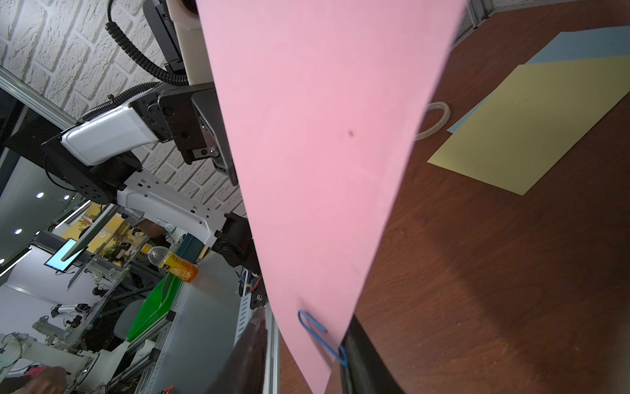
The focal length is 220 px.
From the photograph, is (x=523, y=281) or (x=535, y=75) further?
(x=535, y=75)

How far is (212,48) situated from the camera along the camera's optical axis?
0.210 ft

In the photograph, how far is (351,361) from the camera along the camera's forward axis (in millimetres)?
71

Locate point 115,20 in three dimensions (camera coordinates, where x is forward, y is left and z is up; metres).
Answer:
(0.542, 0.464, 0.397)

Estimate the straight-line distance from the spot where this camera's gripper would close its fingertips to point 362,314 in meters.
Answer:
0.25

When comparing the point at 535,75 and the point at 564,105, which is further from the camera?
the point at 535,75

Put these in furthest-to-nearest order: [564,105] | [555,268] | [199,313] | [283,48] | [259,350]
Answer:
[199,313] → [564,105] → [555,268] → [259,350] → [283,48]

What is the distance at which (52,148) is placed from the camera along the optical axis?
1.111 feet

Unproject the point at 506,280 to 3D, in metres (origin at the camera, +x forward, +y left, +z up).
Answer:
(0.222, -0.203, -0.082)

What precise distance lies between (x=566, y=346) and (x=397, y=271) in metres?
0.15

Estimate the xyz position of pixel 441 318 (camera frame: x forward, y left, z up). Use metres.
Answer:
(0.240, -0.150, -0.127)

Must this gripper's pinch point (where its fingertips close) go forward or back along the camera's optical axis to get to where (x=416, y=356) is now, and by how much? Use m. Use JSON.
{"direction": "forward", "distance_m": 0.141}

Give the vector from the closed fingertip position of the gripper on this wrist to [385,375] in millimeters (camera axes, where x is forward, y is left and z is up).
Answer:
(-35, -21, 5)

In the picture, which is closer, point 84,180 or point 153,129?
point 153,129

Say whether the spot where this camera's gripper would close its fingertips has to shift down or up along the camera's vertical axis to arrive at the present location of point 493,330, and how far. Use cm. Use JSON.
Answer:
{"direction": "down", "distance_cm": 6.9}

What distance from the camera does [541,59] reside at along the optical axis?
34.5cm

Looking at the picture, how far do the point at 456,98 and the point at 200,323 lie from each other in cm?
79.0

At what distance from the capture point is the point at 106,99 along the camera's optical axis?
62.8 centimetres

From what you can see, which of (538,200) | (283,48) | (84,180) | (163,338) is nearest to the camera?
(283,48)

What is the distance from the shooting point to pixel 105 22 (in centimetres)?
54.3

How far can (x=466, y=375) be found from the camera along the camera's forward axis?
0.20 metres

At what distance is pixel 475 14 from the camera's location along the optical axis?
1.822 feet

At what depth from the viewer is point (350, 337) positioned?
7.4 centimetres

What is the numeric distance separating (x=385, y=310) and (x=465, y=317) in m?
0.09

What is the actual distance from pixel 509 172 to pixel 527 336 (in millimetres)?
178

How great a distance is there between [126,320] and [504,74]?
5.610 ft

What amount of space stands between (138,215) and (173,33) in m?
0.38
